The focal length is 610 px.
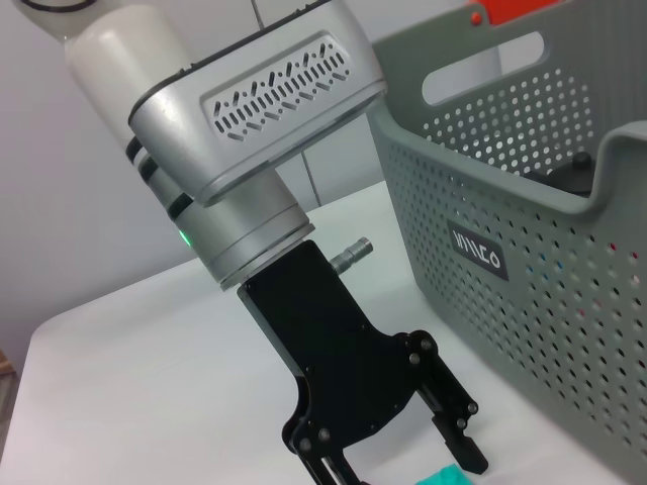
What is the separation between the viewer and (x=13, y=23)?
1.892 feet

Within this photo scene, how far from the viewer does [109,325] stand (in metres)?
0.617

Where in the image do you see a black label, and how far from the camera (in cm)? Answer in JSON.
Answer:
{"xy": [477, 253], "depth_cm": 33.5}

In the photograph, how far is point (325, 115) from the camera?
256 millimetres

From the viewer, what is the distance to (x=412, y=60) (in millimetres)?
462

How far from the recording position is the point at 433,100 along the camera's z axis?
736mm

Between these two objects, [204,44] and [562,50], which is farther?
[204,44]

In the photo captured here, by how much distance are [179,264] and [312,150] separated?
20.5 cm

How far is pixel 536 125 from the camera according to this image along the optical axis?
520 mm

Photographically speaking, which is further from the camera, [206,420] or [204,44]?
[204,44]

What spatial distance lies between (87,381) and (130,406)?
77 millimetres

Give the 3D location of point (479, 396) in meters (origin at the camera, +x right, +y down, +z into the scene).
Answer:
(0.094, 0.094, 0.384)

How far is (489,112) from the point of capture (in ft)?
1.656

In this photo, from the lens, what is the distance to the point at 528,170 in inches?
21.01

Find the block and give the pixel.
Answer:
[442, 476]

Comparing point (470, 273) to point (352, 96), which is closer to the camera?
point (352, 96)

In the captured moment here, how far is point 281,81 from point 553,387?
0.683 ft

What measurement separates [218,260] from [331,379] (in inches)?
3.11

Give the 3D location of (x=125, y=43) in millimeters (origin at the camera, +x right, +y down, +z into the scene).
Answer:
(-95, -94, 288)
